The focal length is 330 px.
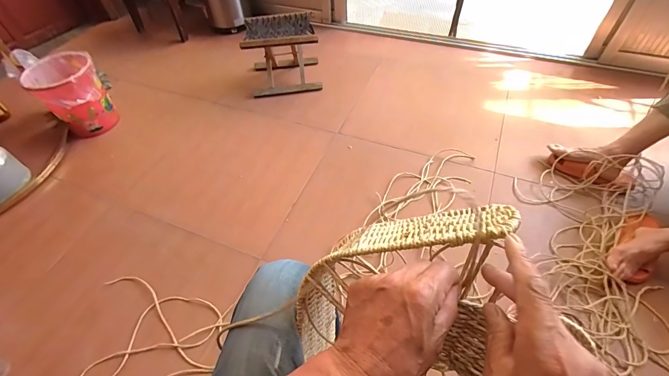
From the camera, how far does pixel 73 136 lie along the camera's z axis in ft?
4.27

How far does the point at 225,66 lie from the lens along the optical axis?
1639mm

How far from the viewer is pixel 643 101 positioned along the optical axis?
128.6cm

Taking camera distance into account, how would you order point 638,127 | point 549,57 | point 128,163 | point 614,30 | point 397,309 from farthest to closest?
point 549,57, point 614,30, point 128,163, point 638,127, point 397,309

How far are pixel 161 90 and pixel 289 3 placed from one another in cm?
81.5

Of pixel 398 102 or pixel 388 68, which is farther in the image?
pixel 388 68

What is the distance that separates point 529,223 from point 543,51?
3.482ft

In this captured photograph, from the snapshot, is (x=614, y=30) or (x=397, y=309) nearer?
(x=397, y=309)

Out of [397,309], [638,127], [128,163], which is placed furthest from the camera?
[128,163]

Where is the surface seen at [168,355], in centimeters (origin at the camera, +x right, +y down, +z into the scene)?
(-41.9, 42.1, 82.8)

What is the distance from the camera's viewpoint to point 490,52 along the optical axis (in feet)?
5.34

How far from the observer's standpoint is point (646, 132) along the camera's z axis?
984 millimetres

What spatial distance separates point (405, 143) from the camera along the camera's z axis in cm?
127.7

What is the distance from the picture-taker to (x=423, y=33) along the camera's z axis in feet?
5.73

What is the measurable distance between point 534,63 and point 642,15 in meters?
0.37

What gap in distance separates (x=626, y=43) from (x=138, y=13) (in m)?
2.36

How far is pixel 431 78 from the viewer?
1474mm

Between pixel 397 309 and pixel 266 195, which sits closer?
pixel 397 309

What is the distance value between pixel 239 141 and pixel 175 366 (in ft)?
2.57

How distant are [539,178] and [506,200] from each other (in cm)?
15.0

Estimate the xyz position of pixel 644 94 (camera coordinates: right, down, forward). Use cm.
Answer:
(124.8, -37.4, 135.3)

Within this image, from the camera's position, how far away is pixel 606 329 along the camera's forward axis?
2.673ft

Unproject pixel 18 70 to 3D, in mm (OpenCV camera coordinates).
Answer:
(-1210, -451, 1252)
